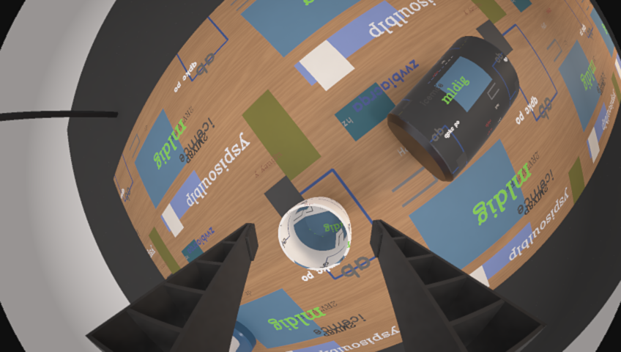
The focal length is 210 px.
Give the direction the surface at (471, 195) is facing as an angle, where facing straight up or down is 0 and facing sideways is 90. Around 0°.
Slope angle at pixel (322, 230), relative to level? Around 0°.
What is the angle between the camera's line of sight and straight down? Around 16°.
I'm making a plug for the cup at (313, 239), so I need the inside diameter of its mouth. Around 5.7 cm.
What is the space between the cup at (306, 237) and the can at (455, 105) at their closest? Around 7.7 cm.
